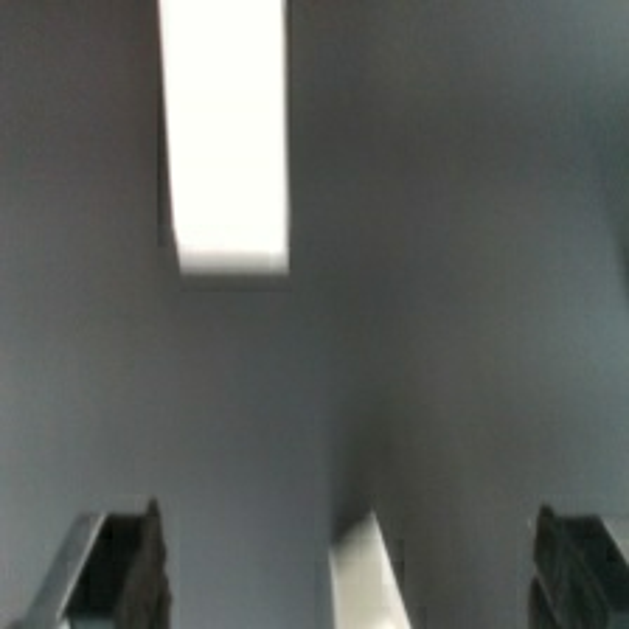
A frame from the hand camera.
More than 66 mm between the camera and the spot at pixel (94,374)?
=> Yes.
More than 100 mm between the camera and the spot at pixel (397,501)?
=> Yes.
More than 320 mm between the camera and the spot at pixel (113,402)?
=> No.
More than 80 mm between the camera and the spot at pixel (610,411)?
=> Yes.
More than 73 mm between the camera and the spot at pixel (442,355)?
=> Yes.
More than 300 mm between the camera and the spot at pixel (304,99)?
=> No.
